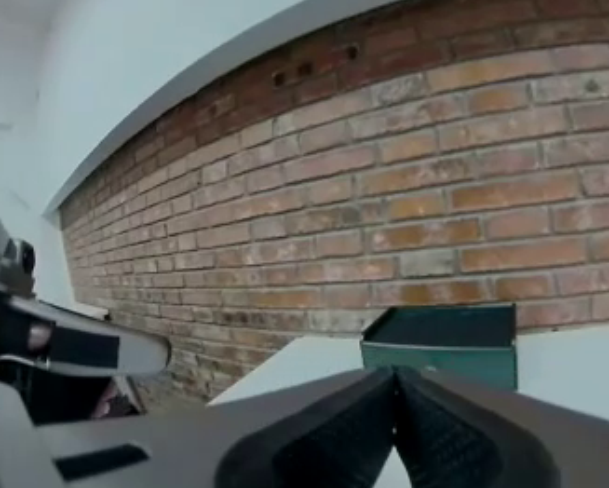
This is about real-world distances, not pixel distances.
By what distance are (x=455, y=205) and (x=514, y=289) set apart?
195 mm

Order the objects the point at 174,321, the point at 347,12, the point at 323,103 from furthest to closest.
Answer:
the point at 174,321, the point at 323,103, the point at 347,12

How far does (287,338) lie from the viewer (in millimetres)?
746

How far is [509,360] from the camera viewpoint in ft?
0.951

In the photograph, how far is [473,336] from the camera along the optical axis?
1.157 feet

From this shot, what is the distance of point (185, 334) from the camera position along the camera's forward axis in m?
1.052

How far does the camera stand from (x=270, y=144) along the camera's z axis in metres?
0.685

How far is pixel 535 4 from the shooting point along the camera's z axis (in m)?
0.301

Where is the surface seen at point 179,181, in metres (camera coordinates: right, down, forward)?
(-0.410, -0.194, 0.923)

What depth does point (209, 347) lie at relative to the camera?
3.194ft

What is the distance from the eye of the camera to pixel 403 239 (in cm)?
52.5

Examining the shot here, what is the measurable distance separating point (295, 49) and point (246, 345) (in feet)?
2.655

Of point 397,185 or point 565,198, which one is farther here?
point 397,185

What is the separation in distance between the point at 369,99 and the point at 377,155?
12.0 cm

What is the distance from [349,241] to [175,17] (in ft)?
2.492

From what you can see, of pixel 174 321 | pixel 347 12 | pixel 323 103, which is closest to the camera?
pixel 347 12

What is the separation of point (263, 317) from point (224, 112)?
57.0 cm

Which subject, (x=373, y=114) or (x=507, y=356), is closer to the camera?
(x=507, y=356)

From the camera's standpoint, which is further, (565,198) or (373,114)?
(373,114)

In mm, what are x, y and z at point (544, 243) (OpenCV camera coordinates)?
(408, 3, 370)

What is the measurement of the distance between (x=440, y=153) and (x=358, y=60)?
0.898 feet

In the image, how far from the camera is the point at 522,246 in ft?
1.294

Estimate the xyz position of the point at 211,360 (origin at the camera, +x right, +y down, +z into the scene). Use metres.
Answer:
(-0.338, 0.400, 0.988)
